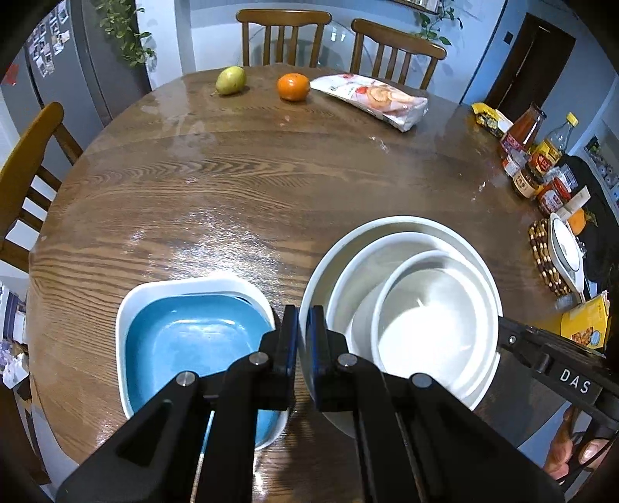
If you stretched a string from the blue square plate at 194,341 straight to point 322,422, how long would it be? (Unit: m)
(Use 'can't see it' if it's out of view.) 0.131
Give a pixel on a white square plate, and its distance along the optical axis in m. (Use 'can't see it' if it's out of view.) 128,310, 0.161 metres
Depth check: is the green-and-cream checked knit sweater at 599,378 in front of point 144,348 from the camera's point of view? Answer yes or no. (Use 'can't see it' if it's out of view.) can't see it
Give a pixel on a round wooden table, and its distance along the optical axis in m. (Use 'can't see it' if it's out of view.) 271,186, 0.273 metres
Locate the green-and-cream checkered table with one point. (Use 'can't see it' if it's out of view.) can't see it
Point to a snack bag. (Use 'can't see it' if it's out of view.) 371,99
